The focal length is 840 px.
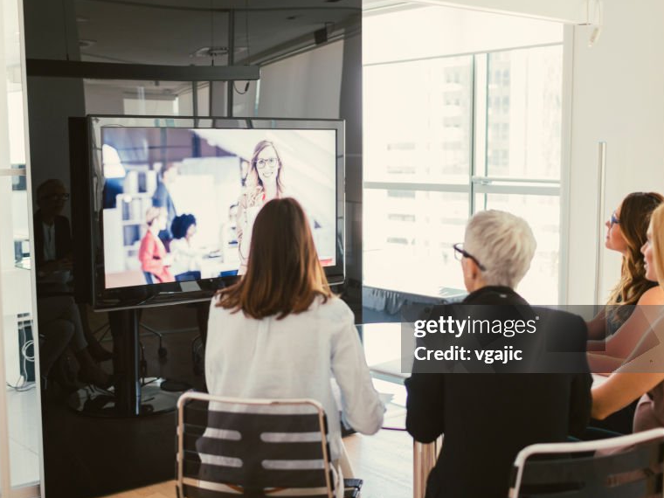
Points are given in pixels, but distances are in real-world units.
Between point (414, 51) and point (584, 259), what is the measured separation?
8.65 ft

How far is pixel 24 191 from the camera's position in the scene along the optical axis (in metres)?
3.62

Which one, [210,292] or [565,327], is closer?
[565,327]

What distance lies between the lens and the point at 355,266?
4.69 metres

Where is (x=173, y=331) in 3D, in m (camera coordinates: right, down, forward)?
(-0.76, 0.40, 4.00)

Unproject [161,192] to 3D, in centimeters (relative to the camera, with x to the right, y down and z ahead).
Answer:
(-77, -25, 375)

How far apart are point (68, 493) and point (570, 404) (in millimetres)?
2520

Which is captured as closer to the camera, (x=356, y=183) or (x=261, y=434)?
(x=261, y=434)

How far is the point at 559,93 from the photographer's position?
668cm

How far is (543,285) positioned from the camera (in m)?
6.71

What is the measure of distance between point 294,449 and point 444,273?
552 cm

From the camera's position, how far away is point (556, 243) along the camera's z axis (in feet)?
21.9

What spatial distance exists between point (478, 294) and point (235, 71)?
7.91ft

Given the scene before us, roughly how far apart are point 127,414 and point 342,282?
1.36 meters

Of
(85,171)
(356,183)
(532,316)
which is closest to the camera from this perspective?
(532,316)

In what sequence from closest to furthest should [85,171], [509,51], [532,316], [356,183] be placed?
[532,316] < [85,171] < [356,183] < [509,51]

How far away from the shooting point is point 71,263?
142 inches

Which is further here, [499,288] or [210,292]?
[210,292]

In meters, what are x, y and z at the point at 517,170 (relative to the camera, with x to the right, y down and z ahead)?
(1.55, -0.65, 7.00)

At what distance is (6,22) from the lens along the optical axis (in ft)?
11.6

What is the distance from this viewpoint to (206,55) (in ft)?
13.1

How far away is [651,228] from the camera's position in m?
2.43

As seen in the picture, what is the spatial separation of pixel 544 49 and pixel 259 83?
135 inches
